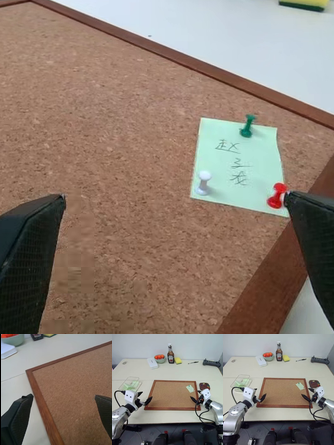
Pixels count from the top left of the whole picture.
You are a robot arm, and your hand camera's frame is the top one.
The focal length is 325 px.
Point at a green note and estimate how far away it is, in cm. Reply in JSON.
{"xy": [237, 166], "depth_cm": 18.4}
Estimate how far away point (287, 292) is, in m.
0.128
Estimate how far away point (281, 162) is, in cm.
19.0
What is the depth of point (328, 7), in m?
0.491
